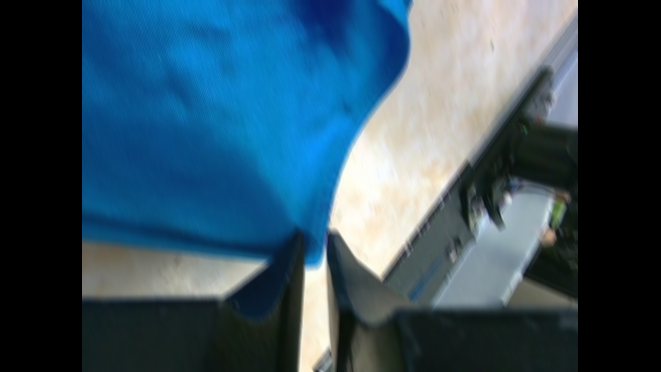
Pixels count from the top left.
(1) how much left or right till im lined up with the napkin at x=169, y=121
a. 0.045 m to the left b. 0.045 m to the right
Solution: a. 0.045 m to the left
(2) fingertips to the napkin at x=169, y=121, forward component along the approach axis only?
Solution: 0.005 m
